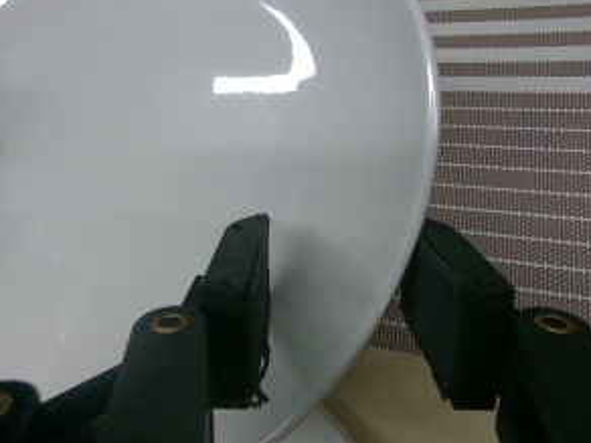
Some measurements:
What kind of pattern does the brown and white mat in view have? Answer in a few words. Woven stripes
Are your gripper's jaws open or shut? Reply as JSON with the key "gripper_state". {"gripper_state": "open"}
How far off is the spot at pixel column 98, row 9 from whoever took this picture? I'd estimate 0.17 metres.
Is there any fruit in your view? No, there isn't any fruit in view.
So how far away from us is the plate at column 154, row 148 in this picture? Approximately 0.14 metres.
